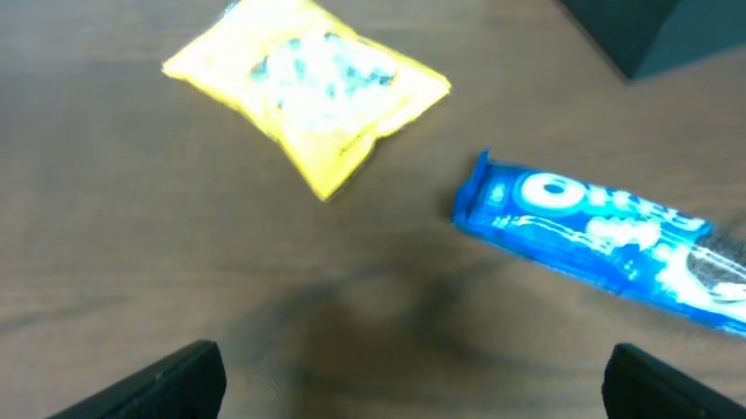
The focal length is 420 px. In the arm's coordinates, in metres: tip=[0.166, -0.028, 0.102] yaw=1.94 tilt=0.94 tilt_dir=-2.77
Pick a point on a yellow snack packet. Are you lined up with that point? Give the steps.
Yellow snack packet: pixel (329, 91)
Where the gripper would land if lowered straight down: (407, 399)
Error right in the image ≈ -0.050 m
Error up in the image ≈ 0.170 m
Image right, in the arm's axes = (cos(yaw), sin(yaw)) = (cos(1.94), sin(1.94)) = (-0.361, 0.933)
Image up, in the arm's axes = (-sin(yaw), cos(yaw)) = (-0.933, -0.361)
Move = error right × image right + error up × image up = -0.050 × (-0.361, 0.933) + 0.170 × (-0.933, -0.361) = (-0.141, -0.108) m
Goal = tip + move = (0.166, -0.028) + (-0.141, -0.108) = (0.025, -0.136) m
Length of the move = √((-0.141)² + (-0.108)²) = 0.178 m
Lined up (within 0.02 m)? 0.178 ≥ 0.02, so no
